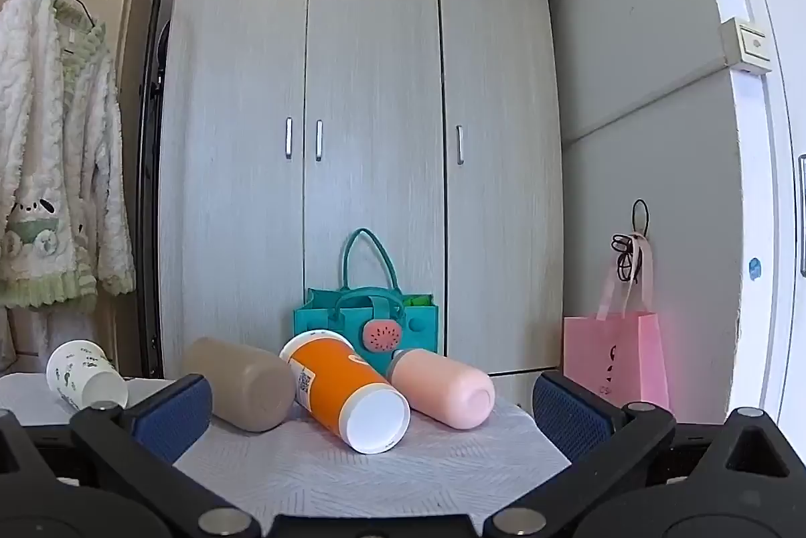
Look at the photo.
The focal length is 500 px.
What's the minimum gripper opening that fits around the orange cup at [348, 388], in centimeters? ~6.6 cm.
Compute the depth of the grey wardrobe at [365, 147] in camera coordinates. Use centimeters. ~117.9 cm.
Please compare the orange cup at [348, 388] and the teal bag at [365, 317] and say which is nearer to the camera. The orange cup.
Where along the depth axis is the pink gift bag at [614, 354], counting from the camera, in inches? ~36.9 in.
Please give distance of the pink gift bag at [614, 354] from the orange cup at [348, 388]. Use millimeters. ~763 mm.
